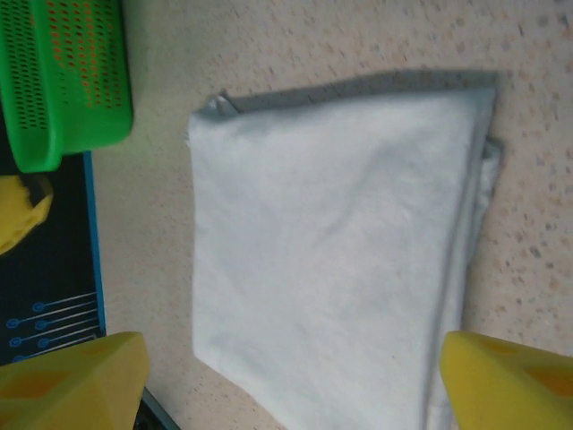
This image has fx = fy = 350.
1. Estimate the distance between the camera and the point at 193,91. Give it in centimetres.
33.0 centimeters
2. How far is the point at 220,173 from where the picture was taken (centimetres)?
28.8 centimeters
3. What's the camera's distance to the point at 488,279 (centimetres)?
17.1 centimeters
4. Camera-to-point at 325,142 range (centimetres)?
21.0 centimeters
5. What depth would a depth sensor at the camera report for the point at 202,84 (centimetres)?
31.9 centimeters
